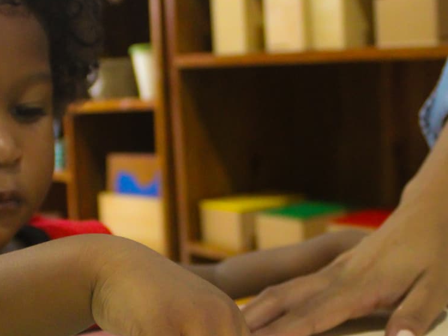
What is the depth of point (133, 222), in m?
2.41
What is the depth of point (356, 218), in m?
1.89
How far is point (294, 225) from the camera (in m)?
2.01
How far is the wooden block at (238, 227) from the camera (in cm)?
213.3
